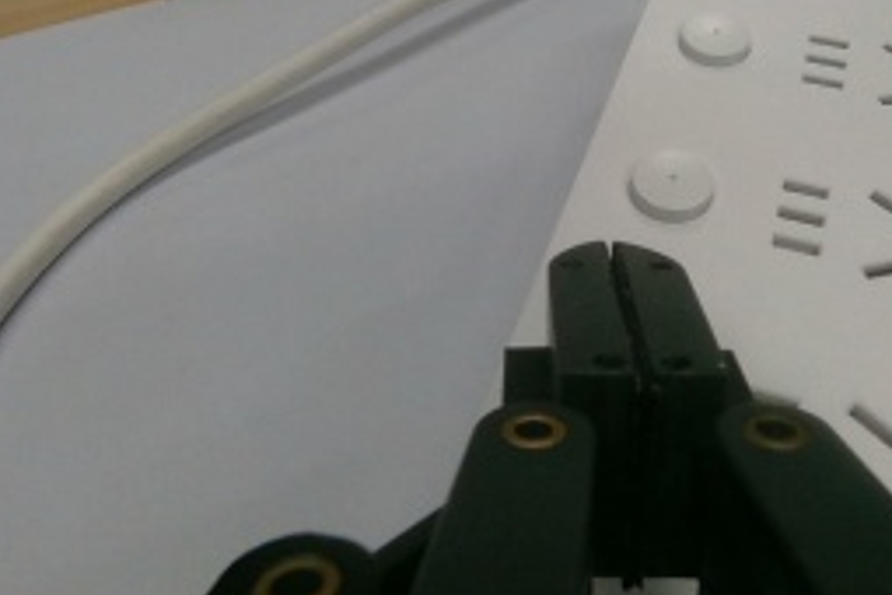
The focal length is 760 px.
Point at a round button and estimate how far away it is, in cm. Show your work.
Pixel: (673, 187)
Endpoints: (631, 187), (711, 187)
Span in pixels = 711 - 631 = 80 px
Physical span ~ 1.4 cm
Depth = focal length * physical span / span in pixels = 760 * 1.4 / 80 = 13.3 cm
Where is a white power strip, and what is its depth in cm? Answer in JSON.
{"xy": [781, 159], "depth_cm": 13.5}
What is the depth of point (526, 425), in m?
0.073
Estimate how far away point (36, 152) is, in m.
0.184
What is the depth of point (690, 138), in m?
0.139
